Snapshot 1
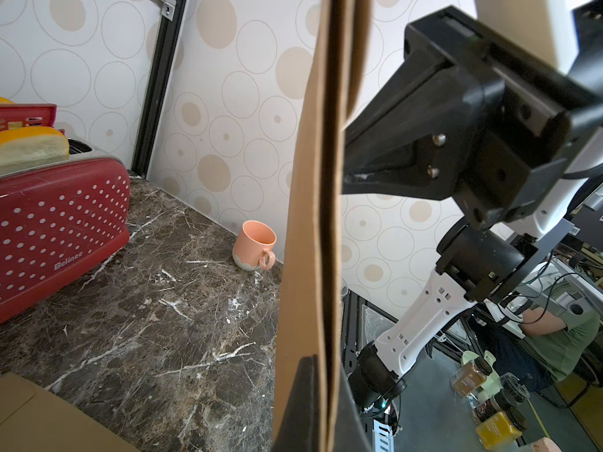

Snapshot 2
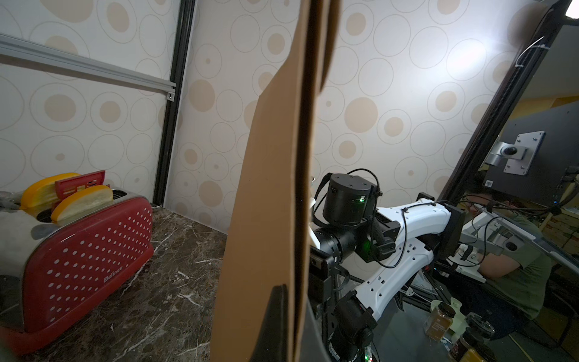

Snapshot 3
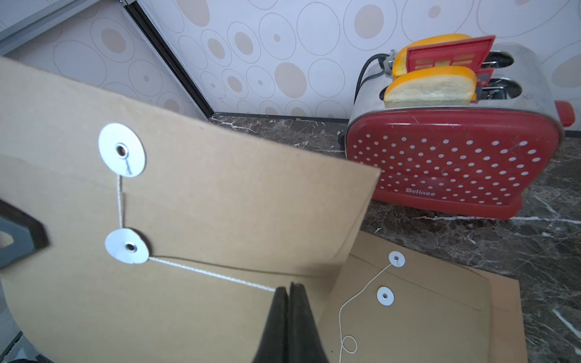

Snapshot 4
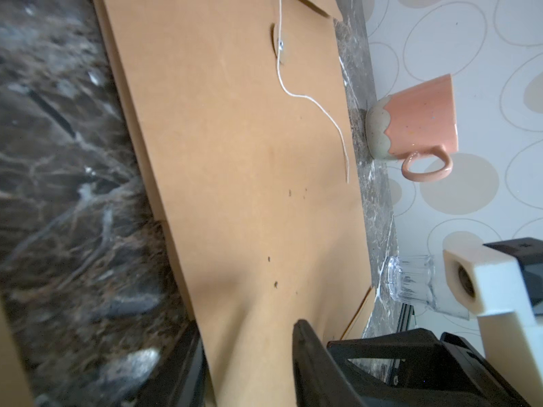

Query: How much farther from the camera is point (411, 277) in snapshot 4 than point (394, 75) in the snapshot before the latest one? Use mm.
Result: 51
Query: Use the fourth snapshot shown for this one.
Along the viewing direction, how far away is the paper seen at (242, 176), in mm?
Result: 118
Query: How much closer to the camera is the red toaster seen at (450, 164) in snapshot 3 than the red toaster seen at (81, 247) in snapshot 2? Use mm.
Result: 67
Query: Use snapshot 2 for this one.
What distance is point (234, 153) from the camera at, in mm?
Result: 777
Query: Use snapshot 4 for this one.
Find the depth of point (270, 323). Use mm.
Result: 129
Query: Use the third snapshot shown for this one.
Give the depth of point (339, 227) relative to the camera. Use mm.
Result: 97
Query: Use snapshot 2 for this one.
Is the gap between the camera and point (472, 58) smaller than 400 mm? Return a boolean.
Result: False
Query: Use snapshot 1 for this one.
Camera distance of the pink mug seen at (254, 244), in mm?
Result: 606
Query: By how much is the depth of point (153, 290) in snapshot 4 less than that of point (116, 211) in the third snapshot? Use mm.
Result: 34
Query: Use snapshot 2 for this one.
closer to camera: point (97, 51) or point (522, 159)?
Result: point (97, 51)
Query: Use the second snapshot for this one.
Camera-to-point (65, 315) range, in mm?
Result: 357
